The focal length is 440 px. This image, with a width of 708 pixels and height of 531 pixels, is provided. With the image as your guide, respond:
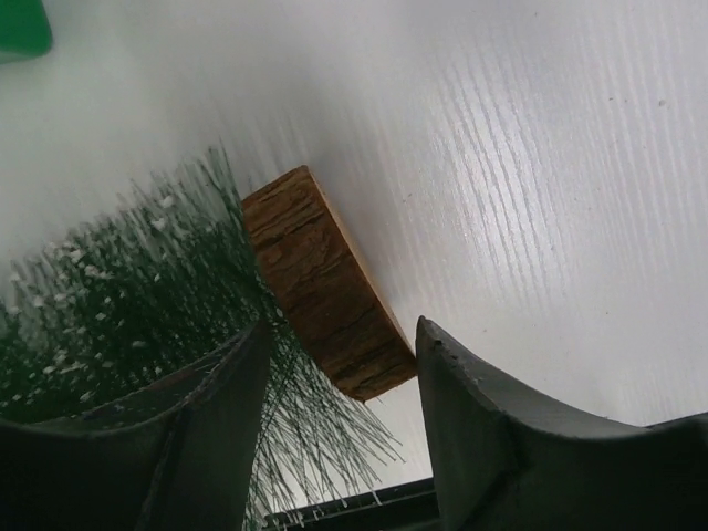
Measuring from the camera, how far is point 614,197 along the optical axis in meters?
0.184

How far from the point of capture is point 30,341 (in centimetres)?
22.0

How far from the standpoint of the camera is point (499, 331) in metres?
0.206

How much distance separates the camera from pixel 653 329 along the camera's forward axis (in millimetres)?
202

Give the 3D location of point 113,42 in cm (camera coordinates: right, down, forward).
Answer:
(-9.9, -9.3, 17.6)

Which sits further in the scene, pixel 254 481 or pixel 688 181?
pixel 254 481

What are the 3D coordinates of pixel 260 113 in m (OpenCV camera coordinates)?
(-0.039, -0.065, 0.182)

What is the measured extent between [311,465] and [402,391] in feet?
0.227

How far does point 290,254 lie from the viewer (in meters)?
0.126

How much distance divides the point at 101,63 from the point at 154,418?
172 millimetres

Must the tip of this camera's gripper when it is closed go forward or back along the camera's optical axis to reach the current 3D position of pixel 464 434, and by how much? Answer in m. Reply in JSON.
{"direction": "back", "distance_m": 0.059}

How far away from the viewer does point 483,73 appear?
0.172 meters

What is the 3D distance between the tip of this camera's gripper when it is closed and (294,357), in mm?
78

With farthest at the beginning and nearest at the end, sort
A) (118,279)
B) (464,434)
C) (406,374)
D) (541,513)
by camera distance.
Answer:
(118,279) → (406,374) → (464,434) → (541,513)

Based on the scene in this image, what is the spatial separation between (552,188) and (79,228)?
215mm

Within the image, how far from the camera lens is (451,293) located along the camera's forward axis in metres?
0.202

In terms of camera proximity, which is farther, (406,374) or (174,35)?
(174,35)

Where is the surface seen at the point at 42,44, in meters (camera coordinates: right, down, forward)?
(-0.124, -0.089, 0.170)

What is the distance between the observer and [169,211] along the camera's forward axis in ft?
0.647

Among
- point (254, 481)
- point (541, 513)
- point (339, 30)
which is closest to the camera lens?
point (541, 513)

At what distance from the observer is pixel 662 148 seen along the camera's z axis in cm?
17.7

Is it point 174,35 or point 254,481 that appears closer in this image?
point 174,35

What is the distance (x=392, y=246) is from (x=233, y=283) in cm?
7.7

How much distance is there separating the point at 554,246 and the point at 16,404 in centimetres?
28.5

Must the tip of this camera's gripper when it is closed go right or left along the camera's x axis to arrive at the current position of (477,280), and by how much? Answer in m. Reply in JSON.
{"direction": "right", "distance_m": 0.060}

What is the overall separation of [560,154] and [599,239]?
1.67 inches

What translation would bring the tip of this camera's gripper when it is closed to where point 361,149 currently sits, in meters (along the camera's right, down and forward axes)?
(0.007, -0.071, 0.035)
